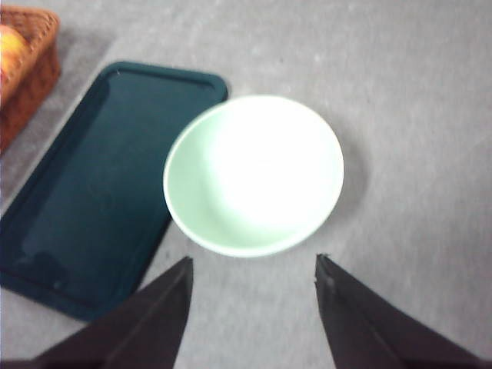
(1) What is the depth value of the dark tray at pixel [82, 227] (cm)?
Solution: 32.1cm
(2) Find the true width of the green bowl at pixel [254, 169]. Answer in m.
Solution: 0.136m
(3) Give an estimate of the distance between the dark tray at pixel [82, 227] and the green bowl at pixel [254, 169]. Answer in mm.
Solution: 166mm
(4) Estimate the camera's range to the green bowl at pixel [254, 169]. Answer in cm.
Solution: 32.7cm
